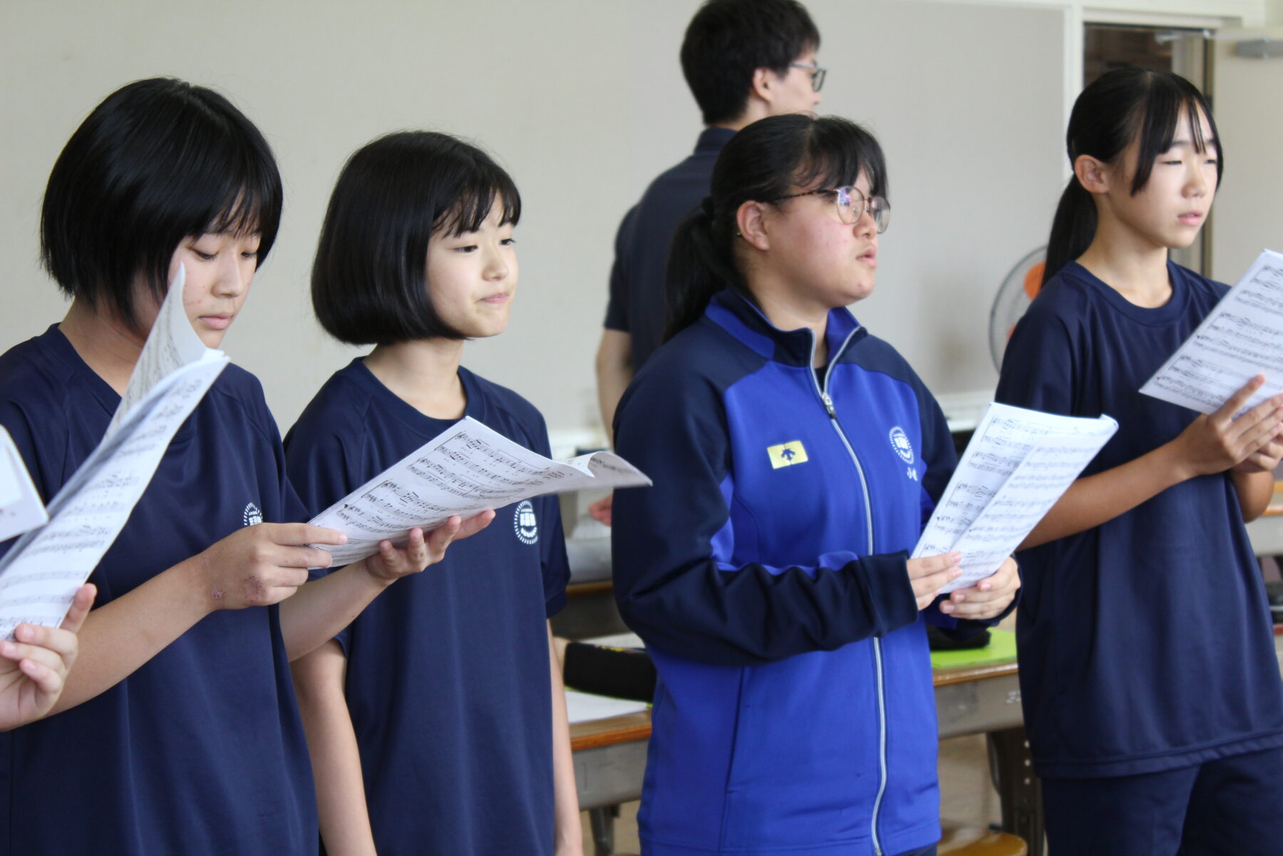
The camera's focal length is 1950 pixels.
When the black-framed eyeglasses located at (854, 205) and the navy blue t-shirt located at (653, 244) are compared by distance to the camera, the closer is the black-framed eyeglasses.
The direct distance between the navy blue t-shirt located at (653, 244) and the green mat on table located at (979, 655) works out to 0.70 m.
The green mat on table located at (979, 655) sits 2.58 m from the camera.
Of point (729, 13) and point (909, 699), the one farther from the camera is point (729, 13).
